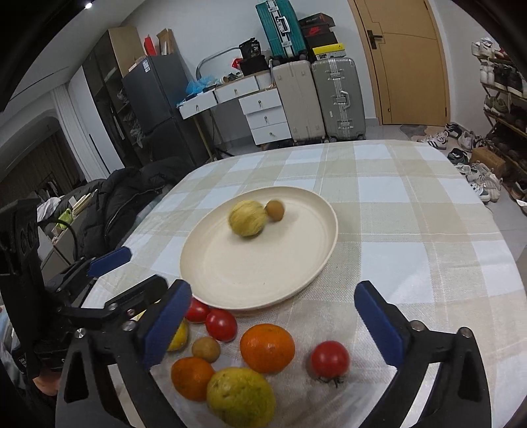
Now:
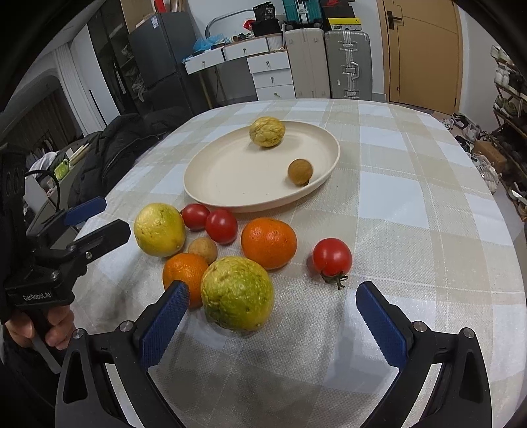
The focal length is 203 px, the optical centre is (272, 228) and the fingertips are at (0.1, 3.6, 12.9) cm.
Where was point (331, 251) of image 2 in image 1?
[328, 354]
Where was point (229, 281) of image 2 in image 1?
[231, 399]
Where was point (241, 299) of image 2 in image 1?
[243, 412]
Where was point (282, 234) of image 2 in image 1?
[279, 346]
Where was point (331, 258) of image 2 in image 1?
[329, 362]
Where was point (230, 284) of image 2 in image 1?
[232, 401]
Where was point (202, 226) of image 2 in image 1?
[202, 321]
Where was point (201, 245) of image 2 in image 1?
[203, 348]
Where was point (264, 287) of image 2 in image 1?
[264, 400]
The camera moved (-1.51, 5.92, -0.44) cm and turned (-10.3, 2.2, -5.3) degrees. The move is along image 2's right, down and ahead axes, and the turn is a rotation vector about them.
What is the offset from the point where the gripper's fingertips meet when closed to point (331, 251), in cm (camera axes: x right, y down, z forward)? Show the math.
In image 1: (328, 354)
Lens distortion: too large to triangulate
Depth ≈ 14.5 cm
Right of the camera = (x − centre x) × depth ÷ focal length = (331 − 272) × 14.5 ÷ 203 = 4.2 cm
Down from the camera = (y − centre y) × depth ÷ focal length = (251 − 228) × 14.5 ÷ 203 = 1.6 cm
Offset = (right, down, depth) − fingertips = (4.2, 1.6, 14.5) − (0.1, 3.6, 12.9) = (4.1, -2.0, 1.6) cm
If I closed now, would that point be between the fingertips? no
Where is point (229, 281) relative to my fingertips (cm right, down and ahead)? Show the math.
In image 1: (231, 399)
Lens distortion: too large to triangulate
Depth ≈ 11.8 cm
Right of the camera ≈ -2.6 cm
Down from the camera ≈ 3.3 cm
Offset = (right, down, depth) − fingertips = (-2.6, 3.3, 11.8) − (0.1, 3.6, 12.9) = (-2.7, -0.3, -1.1) cm
If I closed now, would that point be between the fingertips? maybe
